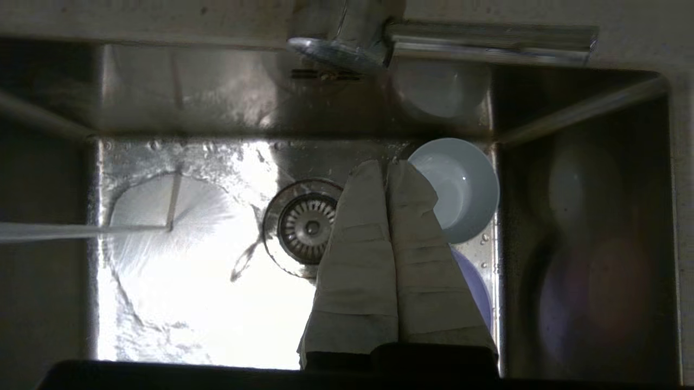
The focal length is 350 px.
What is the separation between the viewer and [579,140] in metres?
0.333

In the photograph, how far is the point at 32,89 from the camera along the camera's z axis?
9.90 inches

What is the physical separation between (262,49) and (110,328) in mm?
356

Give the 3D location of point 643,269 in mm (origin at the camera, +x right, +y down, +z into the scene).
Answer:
(244, 60, 282)

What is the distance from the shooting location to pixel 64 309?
0.334 meters

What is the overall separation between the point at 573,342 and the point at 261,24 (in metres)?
0.409

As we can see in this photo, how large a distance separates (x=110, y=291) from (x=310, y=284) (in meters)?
0.218

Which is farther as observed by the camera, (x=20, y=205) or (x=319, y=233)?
(x=319, y=233)

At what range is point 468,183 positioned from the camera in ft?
1.412

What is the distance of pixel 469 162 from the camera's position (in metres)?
0.415

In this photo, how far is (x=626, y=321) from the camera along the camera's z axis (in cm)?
29.8

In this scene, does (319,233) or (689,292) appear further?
(319,233)

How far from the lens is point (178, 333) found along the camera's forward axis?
1.283 ft

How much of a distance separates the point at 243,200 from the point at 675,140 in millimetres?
394

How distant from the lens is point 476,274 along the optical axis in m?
0.422

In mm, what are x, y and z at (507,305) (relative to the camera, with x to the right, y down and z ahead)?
(206, 141, 445)

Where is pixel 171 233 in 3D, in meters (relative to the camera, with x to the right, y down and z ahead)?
(-0.197, 0.042, 0.390)

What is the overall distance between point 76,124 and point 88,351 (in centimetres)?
23.6

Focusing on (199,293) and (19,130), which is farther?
(199,293)

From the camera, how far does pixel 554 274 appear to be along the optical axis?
0.379m

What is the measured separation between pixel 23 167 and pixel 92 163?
0.083 m
